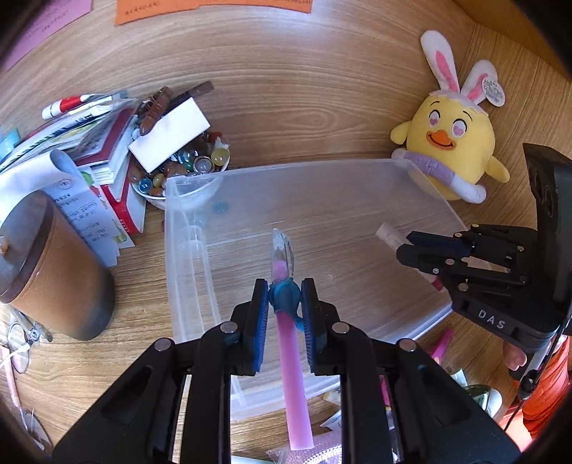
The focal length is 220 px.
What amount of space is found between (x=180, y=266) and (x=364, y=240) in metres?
0.191

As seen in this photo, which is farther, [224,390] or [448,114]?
[448,114]

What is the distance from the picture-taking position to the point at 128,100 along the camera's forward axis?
0.125m

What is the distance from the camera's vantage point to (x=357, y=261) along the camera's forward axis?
0.216m

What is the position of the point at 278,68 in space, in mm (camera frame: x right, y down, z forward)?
(-8, -188, 203)

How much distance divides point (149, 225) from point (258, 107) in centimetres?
18.8

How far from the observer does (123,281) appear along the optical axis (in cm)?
16.9

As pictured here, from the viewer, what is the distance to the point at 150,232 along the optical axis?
0.678 feet

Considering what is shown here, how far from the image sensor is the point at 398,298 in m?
0.195

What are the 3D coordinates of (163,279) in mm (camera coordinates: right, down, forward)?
(-114, 45, 179)

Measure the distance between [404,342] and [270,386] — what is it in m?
0.120

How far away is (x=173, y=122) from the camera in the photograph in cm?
15.2

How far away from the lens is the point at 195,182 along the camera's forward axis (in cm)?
15.8

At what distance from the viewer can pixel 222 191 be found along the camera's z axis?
0.177 meters

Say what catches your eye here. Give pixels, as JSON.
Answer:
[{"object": "clear plastic bin", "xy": [358, 200]}, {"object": "pink toothbrush", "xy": [291, 371]}]

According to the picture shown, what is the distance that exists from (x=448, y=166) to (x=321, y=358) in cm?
30.2

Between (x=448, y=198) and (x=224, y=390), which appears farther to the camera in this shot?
(x=448, y=198)

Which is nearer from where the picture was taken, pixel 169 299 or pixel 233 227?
pixel 169 299
